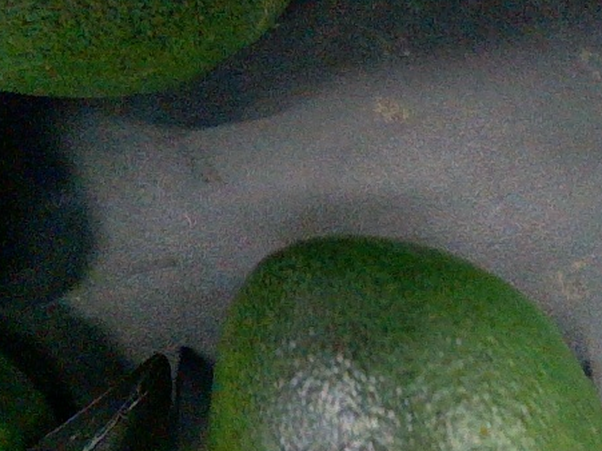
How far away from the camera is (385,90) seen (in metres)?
0.106

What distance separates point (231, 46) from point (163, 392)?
0.062 meters

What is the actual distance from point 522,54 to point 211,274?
76mm

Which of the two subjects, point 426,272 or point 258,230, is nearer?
point 426,272

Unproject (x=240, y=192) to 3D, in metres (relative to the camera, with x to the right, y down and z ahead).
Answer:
(-0.012, -0.006, 0.107)

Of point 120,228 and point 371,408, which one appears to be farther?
point 120,228

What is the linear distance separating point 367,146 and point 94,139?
0.054 metres

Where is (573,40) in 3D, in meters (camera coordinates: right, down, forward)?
(0.054, -0.037, 0.103)

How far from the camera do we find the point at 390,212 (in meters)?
0.105

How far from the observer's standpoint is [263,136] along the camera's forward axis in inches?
4.21

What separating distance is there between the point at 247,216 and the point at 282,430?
5.3 centimetres

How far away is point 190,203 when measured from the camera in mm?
108

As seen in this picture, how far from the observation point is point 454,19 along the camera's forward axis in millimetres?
105

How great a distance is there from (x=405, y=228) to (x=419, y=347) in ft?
0.157

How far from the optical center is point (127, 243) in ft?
0.355

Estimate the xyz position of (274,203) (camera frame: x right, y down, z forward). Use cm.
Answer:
(-0.5, -0.4, 10.7)

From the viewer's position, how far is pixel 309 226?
10.7 centimetres

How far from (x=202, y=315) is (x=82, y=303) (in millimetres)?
24

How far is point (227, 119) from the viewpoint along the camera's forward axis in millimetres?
107

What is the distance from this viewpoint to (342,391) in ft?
0.196

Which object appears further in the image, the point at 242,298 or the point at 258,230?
the point at 258,230
